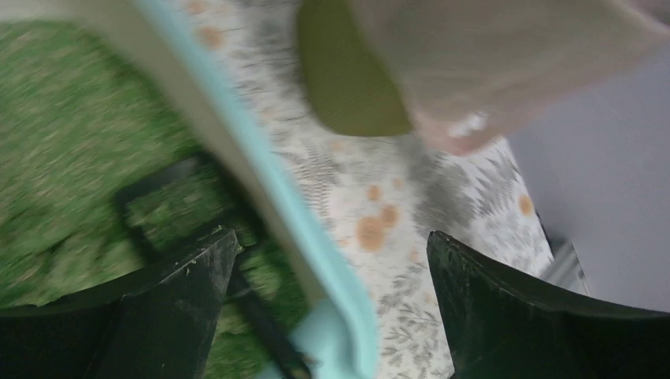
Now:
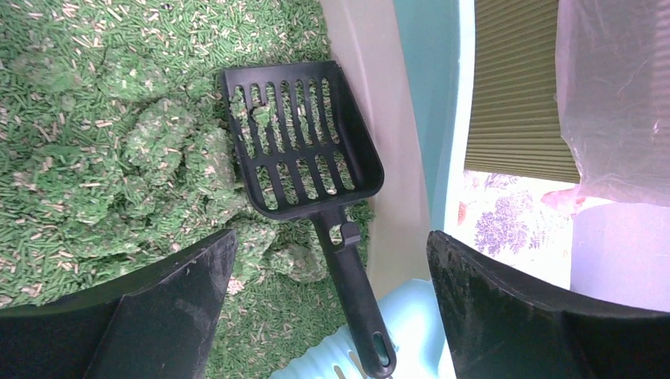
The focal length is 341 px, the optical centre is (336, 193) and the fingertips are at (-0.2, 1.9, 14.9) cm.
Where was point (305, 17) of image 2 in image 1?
[168, 126]
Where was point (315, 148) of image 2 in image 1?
[214, 221]
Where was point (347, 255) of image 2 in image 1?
[251, 303]
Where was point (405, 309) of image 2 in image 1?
[318, 331]
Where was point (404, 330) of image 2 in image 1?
[320, 347]
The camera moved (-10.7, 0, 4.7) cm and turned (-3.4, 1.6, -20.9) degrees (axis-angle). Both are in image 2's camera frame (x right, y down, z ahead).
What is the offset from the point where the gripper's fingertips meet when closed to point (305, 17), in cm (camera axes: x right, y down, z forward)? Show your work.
In image 1: (168, 126)
Lens distortion: small
With the camera's turn undone = (168, 126) rotated by (3.4, -1.6, 20.9) degrees = (193, 45)
Parallax in x = 193 - 305 = -112 px
Pixels from centre = 193 - 336 = -143 px
Depth = (focal length × move right - pixels from centre × move ahead) / parallax = (341 × (-10.7) - (-143) × 4.7) / (-112) = (-3648.7 - (-672.1)) / (-112) = -2976.6 / (-112) = 26.6 cm
Right of the camera = (x - centre x) × depth / focal length = (305 - 336) × 26.6 / 341 = -2.4 cm
Down from the camera = (y - centre y) × depth / focal length = (17 - 193) × 26.6 / 341 = -13.7 cm
Offset = (right, down, depth) - fingertips = (-2.4, -13.7, 26.6) - (-0.2, 1.9, 14.9) = (-2.2, -15.6, 11.7) cm
Would closing now pinch that exact spot? no
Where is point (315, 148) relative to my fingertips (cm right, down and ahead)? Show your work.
In image 1: (214, 221)
Lens distortion: small
With the camera's turn undone = (214, 221) rotated by (3.4, -1.6, 20.9) degrees = (205, 154)
Parallax in x = 205 - 315 = -110 px
Pixels from centre = 205 - 336 = -131 px
Depth = (focal length × move right - pixels from centre × move ahead) / parallax = (341 × (-10.7) - (-131) × 4.7) / (-110) = (-3648.7 - (-615.7)) / (-110) = -3033 / (-110) = 27.6 cm
Right of the camera = (x - centre x) × depth / focal length = (315 - 336) × 27.6 / 341 = -1.7 cm
Down from the camera = (y - centre y) × depth / focal length = (148 - 193) × 27.6 / 341 = -3.6 cm
Offset = (right, down, depth) - fingertips = (-1.7, -3.6, 27.6) - (-0.2, 1.9, 14.9) = (-1.5, -5.5, 12.7) cm
Would closing now pinch that exact spot? no
